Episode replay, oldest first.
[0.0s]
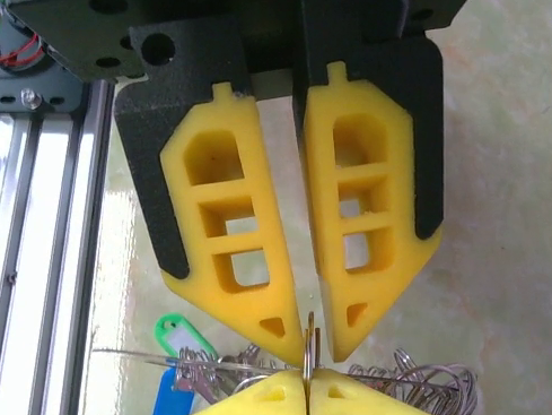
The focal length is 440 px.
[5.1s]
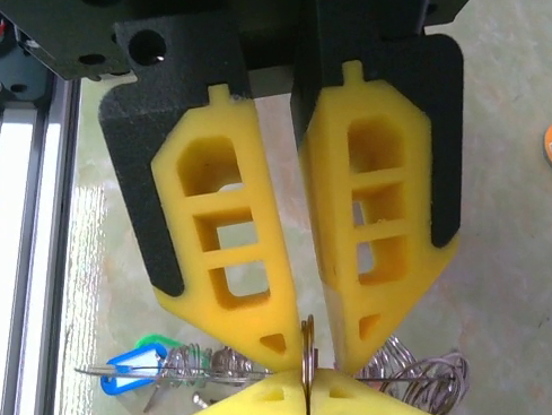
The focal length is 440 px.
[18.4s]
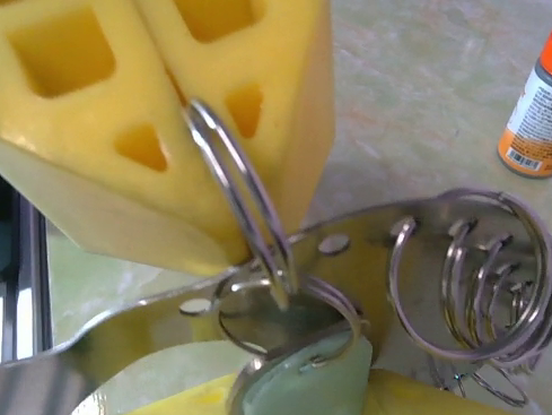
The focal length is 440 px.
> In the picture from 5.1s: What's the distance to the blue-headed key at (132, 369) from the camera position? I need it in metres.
0.263
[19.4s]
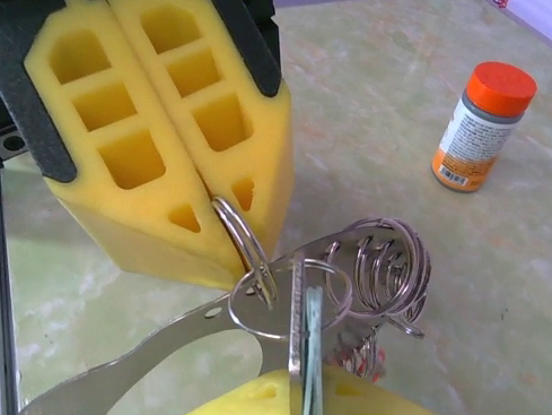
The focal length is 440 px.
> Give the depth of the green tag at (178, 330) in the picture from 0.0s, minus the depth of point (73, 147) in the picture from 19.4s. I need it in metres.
0.204
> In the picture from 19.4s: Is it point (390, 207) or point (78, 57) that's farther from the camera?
point (390, 207)
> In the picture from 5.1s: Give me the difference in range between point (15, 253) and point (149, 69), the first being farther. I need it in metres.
0.214
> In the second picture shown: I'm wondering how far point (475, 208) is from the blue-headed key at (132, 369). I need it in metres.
0.270
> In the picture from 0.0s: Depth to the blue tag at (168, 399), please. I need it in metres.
0.266
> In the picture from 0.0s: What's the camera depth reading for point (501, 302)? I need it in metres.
0.306
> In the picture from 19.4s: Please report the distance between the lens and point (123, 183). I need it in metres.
0.091
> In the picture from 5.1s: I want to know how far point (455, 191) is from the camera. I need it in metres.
0.085
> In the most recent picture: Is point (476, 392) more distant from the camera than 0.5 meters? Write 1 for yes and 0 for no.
0
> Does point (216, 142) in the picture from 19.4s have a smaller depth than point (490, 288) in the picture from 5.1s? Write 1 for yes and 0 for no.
1
